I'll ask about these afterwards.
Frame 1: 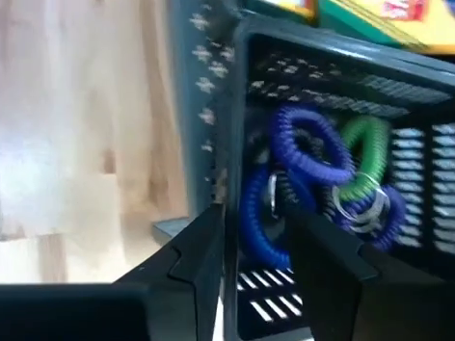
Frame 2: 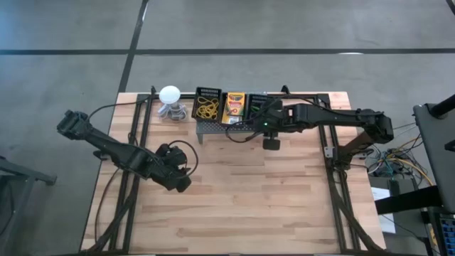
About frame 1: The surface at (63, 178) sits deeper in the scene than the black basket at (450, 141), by 7.5 centimeters.
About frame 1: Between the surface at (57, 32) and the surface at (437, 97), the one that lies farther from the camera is the surface at (57, 32).
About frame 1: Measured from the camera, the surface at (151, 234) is 28.1 centimeters away.
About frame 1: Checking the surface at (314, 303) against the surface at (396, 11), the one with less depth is the surface at (314, 303).
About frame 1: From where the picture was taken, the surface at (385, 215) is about 18.3 centimeters away.
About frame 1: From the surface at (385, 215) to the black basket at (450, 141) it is 5.6 centimeters.
